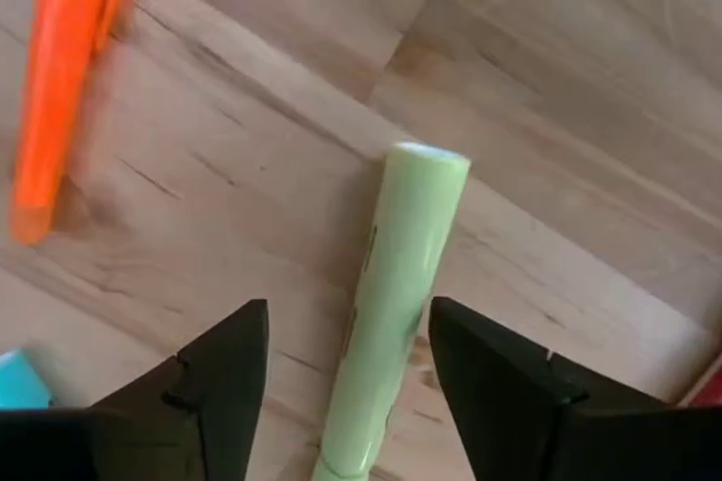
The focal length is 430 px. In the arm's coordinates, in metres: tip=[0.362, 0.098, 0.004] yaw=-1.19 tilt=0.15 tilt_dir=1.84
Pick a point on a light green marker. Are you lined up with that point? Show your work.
Light green marker: at (393, 287)
Going straight down, the gripper lands at: (354, 305)
Offset right in the picture ≈ 0.009 m
Offset up in the picture ≈ 0.007 m
Picture right, in the arm's axes = (cos(yaw), sin(yaw)) = (cos(-1.19), sin(-1.19)) = (0.372, -0.928)
Picture up, in the arm's axes = (-sin(yaw), cos(yaw)) = (0.928, 0.372)
Move = offset right × picture right + offset up × picture up = 0.009 × (0.372, -0.928) + 0.007 × (0.928, 0.372) = (0.010, -0.006) m
Goal = tip + move = (0.362, 0.098) + (0.010, -0.006) = (0.372, 0.092) m
Distance to move = √(0.010² + (-0.006)²) = 0.012 m
Lined up (within 0.02 m)? 0.012 < 0.02, so yes
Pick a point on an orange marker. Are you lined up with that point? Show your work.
Orange marker: at (58, 100)
Going straight down, the gripper lands at: (354, 305)
Offset right in the picture ≈ -0.074 m
Offset up in the picture ≈ 0.050 m
Picture right, in the arm's axes = (cos(yaw), sin(yaw)) = (cos(-1.19), sin(-1.19)) = (0.372, -0.928)
Picture up, in the arm's axes = (-sin(yaw), cos(yaw)) = (0.928, 0.372)
Move = offset right × picture right + offset up × picture up = -0.074 × (0.372, -0.928) + 0.050 × (0.928, 0.372) = (0.019, 0.087) m
Goal = tip + move = (0.362, 0.098) + (0.019, 0.087) = (0.381, 0.185) m
Distance to move = √(0.019² + 0.087²) = 0.089 m
Lined up (within 0.02 m)? 0.089 ≥ 0.02, so no
